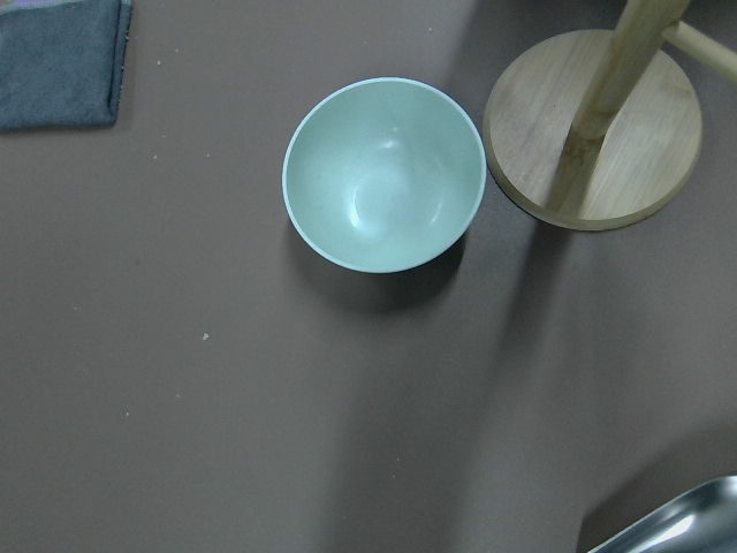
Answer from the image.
Prompt: Along the viewing direction, how far away is the spot at pixel (359, 471)? Answer in a sentence.
Response: The image puts the spot at pixel (359, 471) at a depth of 0.371 metres.

Prompt: Give me the range from the camera to the spot at pixel (720, 262). Answer in a sentence.
Response: The depth of the spot at pixel (720, 262) is 0.358 metres.

Prompt: what is distance of the spot at pixel (351, 346) to the camera
Answer in a sentence.
Response: From the lens, the spot at pixel (351, 346) is about 0.387 metres away.

Prompt: Camera distance of the spot at pixel (469, 152)? Answer in a sentence.
Response: From where the picture was taken, the spot at pixel (469, 152) is about 0.349 metres away.

Prompt: Estimate depth: the spot at pixel (583, 326). Answer in a sentence.
Response: The spot at pixel (583, 326) lies at roughly 0.364 metres from the camera.

